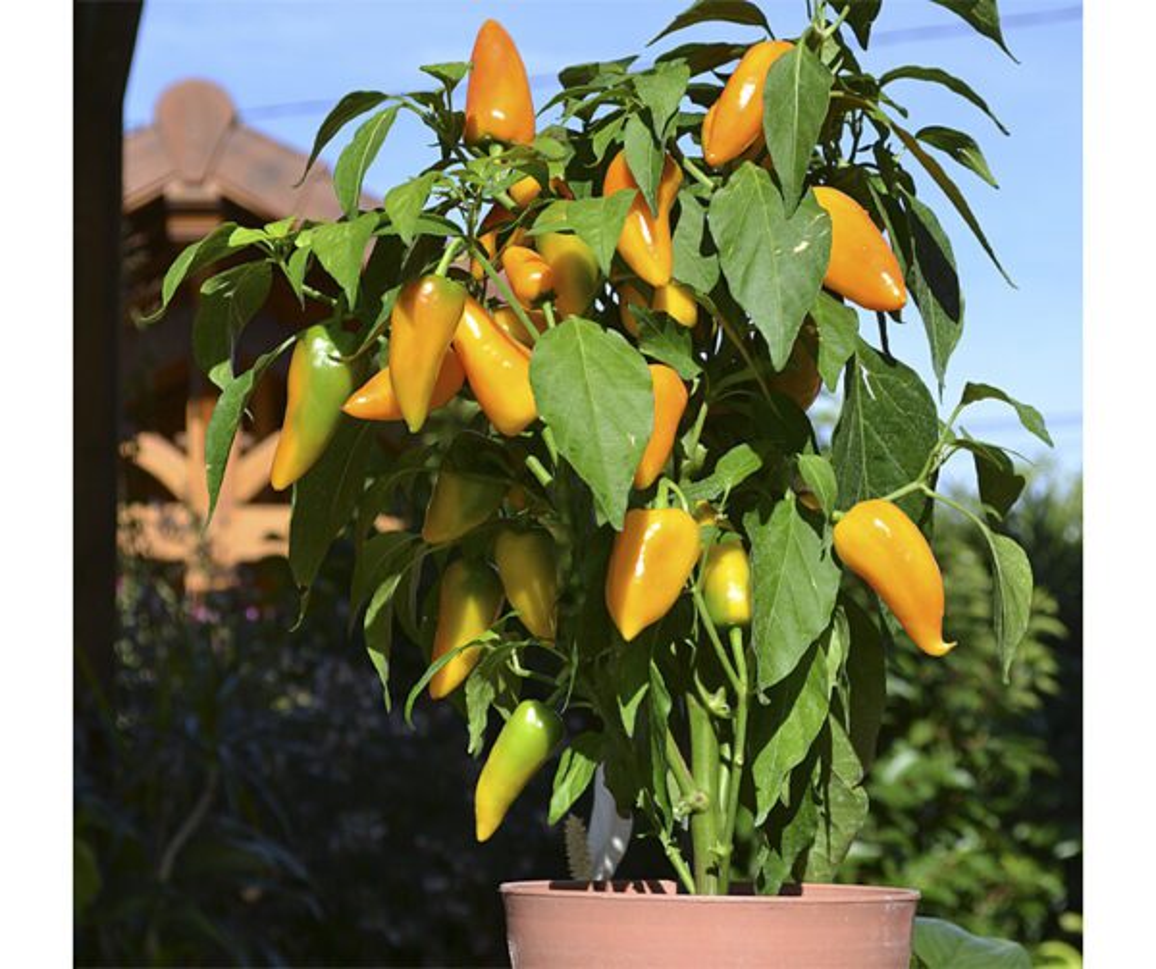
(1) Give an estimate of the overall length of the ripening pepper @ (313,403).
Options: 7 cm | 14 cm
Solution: 7 cm
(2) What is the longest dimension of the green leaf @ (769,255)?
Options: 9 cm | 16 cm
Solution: 9 cm
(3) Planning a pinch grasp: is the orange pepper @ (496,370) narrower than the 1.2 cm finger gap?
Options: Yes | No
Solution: No
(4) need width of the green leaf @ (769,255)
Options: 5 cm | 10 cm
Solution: 5 cm
